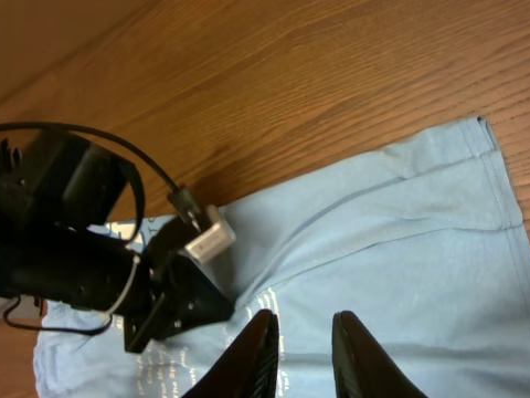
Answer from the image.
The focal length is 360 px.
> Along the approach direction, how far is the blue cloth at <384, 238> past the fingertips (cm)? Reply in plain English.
The along-axis distance from the fingertips to the blue cloth at <384, 238> works out to 21.8 centimeters.
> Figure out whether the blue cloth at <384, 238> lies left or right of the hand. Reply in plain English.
With the gripper as reference, the blue cloth at <384, 238> sits to the right.
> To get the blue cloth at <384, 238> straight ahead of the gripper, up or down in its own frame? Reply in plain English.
In the gripper's frame, the vertical direction toward the blue cloth at <384, 238> is down.
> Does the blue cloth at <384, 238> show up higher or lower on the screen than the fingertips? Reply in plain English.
The blue cloth at <384, 238> is higher in the photo.
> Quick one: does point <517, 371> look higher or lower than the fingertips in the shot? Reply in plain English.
Point <517, 371> is lower in the shot.
